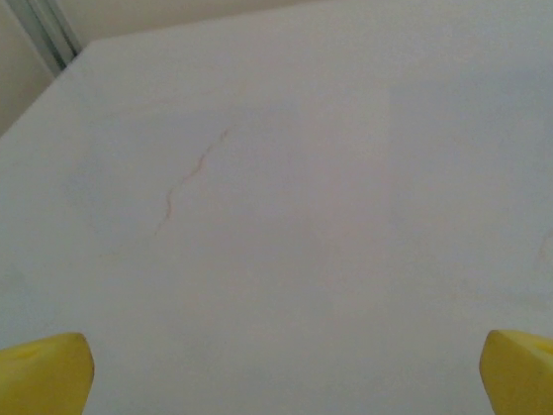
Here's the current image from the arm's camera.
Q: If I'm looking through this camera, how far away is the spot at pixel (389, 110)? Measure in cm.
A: 24.9
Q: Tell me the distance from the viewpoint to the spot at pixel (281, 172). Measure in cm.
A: 22.7
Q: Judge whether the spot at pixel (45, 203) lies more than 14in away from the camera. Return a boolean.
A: False
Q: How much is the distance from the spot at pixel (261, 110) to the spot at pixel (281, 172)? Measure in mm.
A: 73
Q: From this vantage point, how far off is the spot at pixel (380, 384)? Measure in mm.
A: 136
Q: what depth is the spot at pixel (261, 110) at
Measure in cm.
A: 27.9
